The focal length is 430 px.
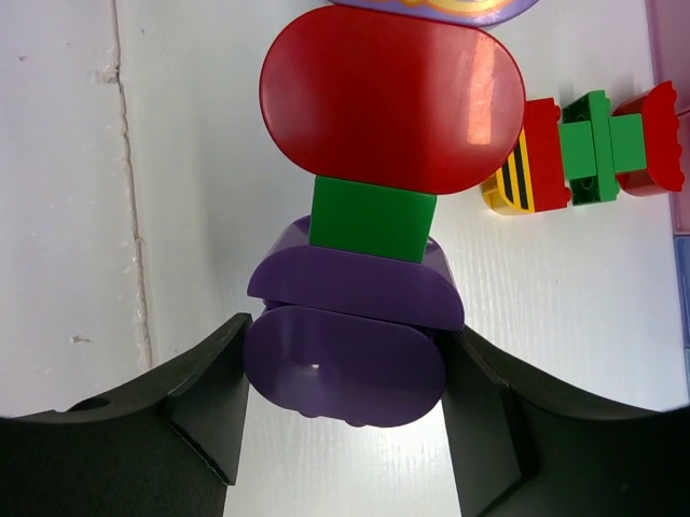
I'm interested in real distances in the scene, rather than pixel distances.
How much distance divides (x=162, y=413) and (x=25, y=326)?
0.874 feet

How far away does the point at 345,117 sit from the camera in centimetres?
10.5

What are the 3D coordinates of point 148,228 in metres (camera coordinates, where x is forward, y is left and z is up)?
(0.271, 0.131, 0.022)

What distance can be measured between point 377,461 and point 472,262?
14.6cm

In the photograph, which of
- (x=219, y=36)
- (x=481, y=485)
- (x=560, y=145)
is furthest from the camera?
(x=219, y=36)

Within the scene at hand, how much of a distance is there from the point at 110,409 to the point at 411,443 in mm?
244

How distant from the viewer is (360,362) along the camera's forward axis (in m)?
0.124

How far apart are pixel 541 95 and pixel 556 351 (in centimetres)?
16.6

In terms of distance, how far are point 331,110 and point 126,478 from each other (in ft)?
0.283

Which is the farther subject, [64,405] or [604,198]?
[64,405]

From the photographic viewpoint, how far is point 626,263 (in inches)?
10.75

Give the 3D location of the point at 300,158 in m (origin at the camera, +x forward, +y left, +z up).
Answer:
(0.109, 0.014, 0.027)

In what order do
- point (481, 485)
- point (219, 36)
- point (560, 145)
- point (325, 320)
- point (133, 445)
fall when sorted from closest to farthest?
point (133, 445)
point (481, 485)
point (325, 320)
point (560, 145)
point (219, 36)

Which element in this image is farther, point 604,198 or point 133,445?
point 604,198

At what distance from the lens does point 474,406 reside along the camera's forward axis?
10.0cm

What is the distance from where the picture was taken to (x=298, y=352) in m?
0.124

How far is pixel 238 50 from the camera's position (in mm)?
265

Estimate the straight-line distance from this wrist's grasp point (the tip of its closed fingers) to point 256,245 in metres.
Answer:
0.140

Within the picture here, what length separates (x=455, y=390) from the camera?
119 millimetres

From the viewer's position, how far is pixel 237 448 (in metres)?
0.122

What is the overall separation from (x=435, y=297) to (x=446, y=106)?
0.050m

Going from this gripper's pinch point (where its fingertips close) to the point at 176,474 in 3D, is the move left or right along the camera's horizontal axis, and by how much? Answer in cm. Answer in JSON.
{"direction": "left", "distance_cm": 3.0}

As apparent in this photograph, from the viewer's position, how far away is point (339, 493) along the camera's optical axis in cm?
28.2

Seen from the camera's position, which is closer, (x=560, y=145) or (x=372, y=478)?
(x=560, y=145)

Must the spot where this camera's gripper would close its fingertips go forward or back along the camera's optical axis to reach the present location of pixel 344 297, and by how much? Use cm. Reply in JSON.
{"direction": "back", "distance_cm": 3.0}

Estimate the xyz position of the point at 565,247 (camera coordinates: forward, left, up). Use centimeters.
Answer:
(27.2, -13.7, 1.1)

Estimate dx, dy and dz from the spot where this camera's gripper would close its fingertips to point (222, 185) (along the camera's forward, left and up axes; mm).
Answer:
(120, 80, 71)
